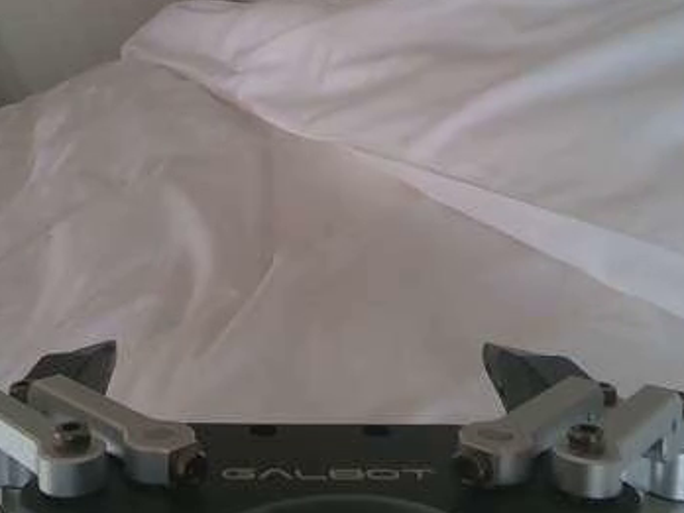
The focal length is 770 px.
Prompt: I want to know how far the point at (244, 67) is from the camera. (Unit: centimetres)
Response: Approx. 90.1 cm.

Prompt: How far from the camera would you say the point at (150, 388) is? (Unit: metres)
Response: Approx. 0.423 m.

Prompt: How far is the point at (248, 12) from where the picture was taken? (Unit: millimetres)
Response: Approx. 911 mm.

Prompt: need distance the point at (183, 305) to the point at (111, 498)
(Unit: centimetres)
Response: Approx. 39.8 cm.

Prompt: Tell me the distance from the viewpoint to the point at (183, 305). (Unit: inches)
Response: Approx. 20.3 in.

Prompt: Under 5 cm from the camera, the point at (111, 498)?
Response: Nope.

